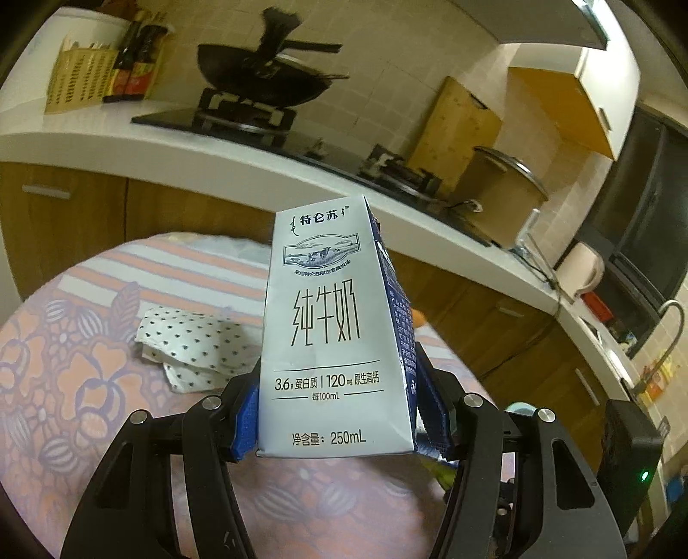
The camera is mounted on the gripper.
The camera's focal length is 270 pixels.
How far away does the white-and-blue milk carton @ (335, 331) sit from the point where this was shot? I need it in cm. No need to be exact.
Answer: 10 cm
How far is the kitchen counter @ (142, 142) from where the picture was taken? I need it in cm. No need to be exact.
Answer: 20 cm
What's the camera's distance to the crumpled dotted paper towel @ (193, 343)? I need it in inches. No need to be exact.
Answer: 6 in
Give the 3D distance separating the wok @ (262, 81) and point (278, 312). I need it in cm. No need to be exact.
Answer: 45 cm
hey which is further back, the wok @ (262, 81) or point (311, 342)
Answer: the wok @ (262, 81)
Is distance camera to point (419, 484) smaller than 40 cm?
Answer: yes
